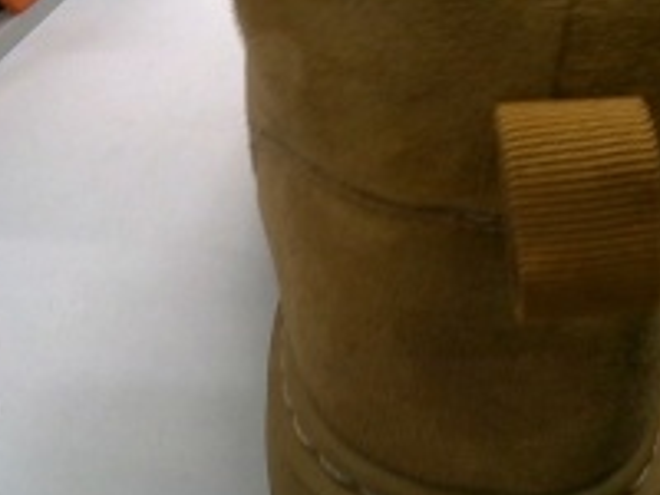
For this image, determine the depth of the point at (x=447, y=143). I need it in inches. The point at (x=447, y=143) sits about 3.6 inches away.
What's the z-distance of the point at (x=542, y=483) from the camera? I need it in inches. It's 4.7 inches away.
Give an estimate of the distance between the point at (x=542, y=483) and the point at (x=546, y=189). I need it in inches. Approximately 2.3 inches.
